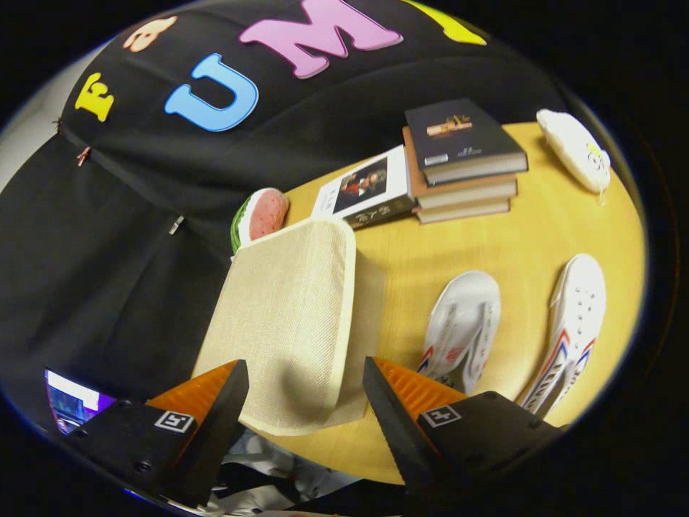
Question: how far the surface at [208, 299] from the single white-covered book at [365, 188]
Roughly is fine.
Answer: 1022 millimeters

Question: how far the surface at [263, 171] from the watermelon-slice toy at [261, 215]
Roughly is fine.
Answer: 324 millimeters

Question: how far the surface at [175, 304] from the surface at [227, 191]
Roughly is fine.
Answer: 666 millimeters

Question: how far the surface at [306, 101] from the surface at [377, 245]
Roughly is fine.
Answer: 536 millimeters

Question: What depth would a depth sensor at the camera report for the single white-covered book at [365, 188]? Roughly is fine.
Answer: 450 millimeters

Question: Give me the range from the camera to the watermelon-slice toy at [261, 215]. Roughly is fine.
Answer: 606 millimeters

